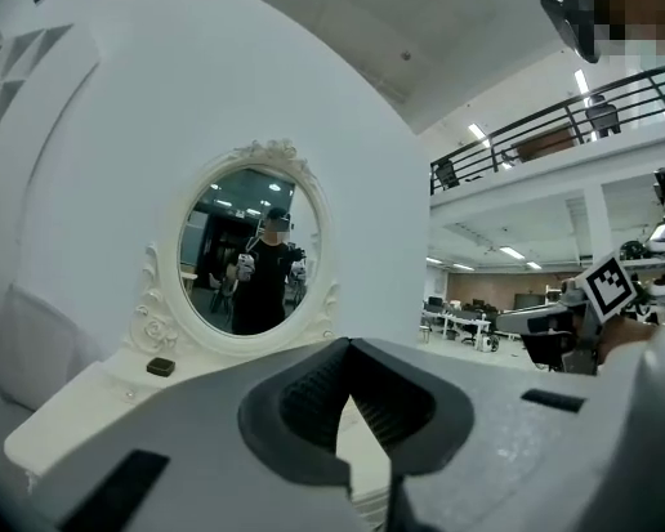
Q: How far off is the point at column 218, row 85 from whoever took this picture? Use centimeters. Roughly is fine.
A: 49 centimeters from the camera.
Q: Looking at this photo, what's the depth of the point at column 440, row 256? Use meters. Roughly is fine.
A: 5.03 meters.
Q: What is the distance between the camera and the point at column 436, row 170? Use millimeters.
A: It's about 3187 millimeters away.
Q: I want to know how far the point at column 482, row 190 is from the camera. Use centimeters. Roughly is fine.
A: 213 centimeters, roughly.
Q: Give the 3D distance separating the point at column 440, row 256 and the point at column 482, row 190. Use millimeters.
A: Close to 3157 millimeters.
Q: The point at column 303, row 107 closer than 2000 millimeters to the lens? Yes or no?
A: yes
